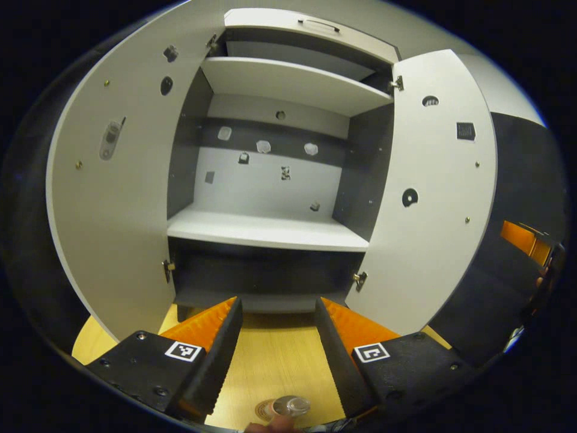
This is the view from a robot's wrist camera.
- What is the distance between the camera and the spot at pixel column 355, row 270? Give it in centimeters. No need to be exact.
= 44
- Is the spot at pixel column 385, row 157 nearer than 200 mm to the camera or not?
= no
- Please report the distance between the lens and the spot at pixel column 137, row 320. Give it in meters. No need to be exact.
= 0.18
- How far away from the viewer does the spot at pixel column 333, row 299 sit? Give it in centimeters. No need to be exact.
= 45
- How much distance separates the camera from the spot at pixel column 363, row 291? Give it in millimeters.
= 388
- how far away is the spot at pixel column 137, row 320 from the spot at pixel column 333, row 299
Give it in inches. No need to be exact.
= 17
